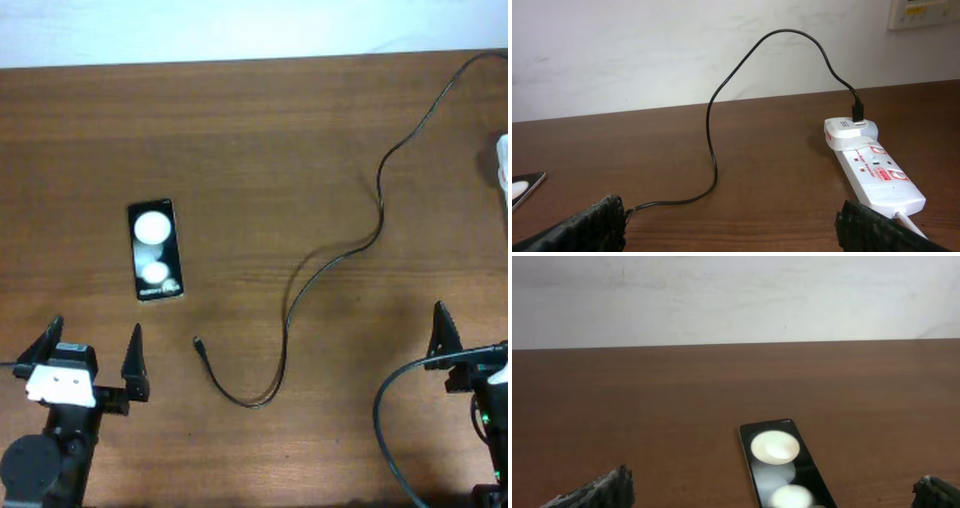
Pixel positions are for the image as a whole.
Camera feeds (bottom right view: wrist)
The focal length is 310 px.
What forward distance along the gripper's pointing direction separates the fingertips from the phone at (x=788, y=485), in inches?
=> The fingertips would draw level with the phone at (x=788, y=485) after a forward move of 6.3 in.
